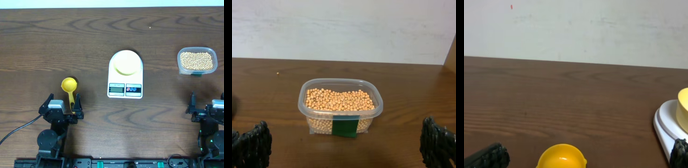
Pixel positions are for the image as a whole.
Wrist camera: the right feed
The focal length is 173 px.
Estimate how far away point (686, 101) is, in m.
0.339
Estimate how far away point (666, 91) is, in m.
0.485
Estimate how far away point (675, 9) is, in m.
0.536
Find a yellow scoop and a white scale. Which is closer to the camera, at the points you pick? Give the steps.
Yellow scoop: at (561, 165), depth ~ 25.4 cm
White scale: at (664, 123), depth ~ 31.7 cm
Depths: 25.4 < 31.7
Answer: yellow scoop
